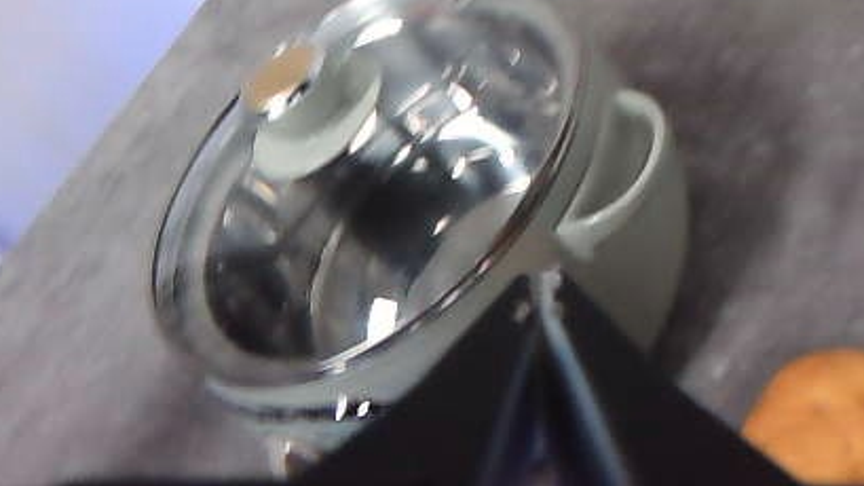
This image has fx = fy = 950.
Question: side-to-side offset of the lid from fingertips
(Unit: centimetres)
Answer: left by 9.6 cm

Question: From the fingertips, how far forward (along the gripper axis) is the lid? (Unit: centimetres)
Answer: 36.7 cm

